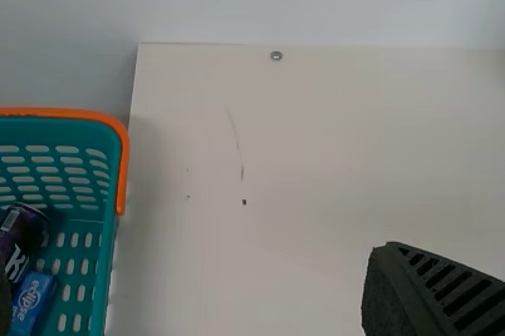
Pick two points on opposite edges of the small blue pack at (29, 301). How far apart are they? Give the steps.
True size ≈ 7.5 cm
Opposite edges: (14, 332), (44, 273)
Apparent size = √((44 − 14)² + (332 − 273)²) = 66 px
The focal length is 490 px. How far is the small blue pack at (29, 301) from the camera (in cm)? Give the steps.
Depth = focal length × true size ÷ apparent size = 490 × 7.5 ÷ 66 = 55.7 cm
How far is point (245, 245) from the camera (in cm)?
47.9
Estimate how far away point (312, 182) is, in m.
0.51
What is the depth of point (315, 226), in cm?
48.9
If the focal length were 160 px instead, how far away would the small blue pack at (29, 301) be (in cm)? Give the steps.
Depth = focal length × true size ÷ apparent size = 160 × 7.5 ÷ 66 = 18.2 cm
